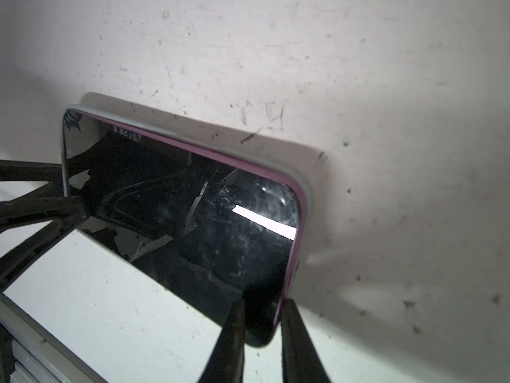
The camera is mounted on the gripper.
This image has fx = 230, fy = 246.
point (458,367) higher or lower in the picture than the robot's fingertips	lower
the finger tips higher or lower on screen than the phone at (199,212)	lower
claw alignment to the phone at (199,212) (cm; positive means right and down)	[-2.6, -3.1]
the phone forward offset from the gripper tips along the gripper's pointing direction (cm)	2.0
